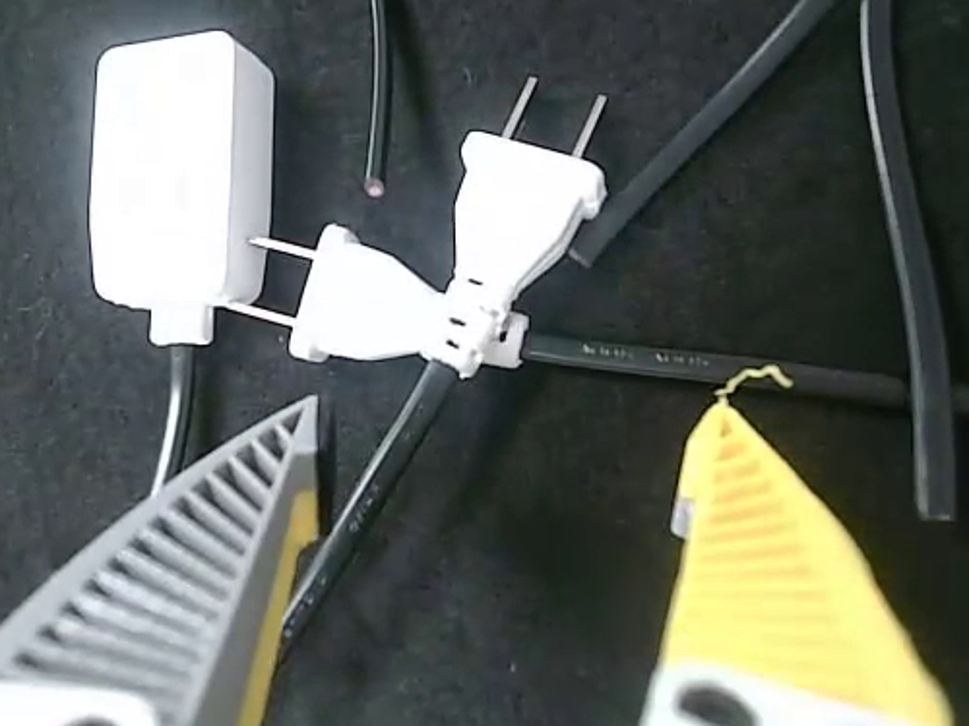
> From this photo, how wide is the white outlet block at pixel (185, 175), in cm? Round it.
3 cm
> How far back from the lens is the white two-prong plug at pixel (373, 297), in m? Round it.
0.14 m
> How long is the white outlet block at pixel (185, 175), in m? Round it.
0.06 m
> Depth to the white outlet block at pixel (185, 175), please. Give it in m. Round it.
0.16 m
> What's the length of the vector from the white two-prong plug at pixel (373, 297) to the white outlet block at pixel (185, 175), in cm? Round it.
4 cm
